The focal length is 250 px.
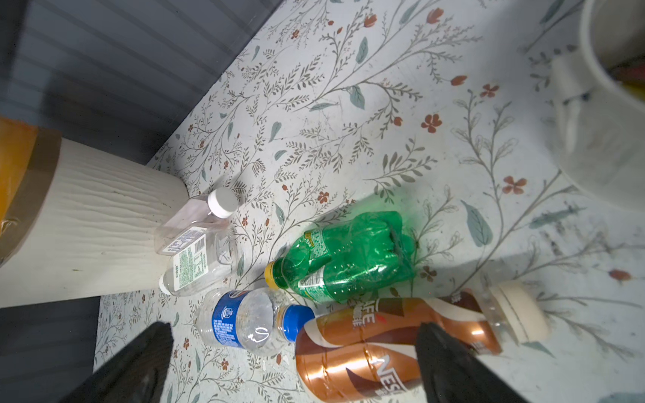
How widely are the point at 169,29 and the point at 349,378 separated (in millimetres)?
541

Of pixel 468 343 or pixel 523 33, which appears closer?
pixel 468 343

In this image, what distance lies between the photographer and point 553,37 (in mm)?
203

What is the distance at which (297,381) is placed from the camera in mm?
273

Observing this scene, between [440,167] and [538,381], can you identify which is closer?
[538,381]

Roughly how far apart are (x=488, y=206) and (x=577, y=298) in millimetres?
68

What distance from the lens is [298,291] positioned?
0.792 ft

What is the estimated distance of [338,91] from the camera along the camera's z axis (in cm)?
30.8

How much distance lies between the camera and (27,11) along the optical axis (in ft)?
1.067

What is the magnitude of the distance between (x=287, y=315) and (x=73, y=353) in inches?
30.90

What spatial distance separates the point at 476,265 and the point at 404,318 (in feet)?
0.233

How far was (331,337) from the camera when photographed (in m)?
0.197

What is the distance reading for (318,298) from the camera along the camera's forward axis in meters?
0.234

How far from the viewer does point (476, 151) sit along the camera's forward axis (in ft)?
0.717

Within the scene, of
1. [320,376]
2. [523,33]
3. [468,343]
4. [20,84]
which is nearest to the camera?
[468,343]

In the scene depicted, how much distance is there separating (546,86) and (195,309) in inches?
19.07

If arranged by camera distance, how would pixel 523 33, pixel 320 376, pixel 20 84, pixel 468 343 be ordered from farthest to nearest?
pixel 20 84 > pixel 523 33 > pixel 320 376 > pixel 468 343

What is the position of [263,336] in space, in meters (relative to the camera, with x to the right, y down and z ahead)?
(-0.058, 0.120, 0.242)

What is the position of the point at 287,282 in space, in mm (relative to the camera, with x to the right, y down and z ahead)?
(-37, 77, 258)

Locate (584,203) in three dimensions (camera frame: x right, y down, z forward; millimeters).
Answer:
(166, 1, 181)

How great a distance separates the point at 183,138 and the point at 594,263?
61.8 centimetres

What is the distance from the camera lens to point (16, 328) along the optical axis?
54.8 cm

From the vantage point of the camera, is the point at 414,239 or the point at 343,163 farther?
the point at 343,163
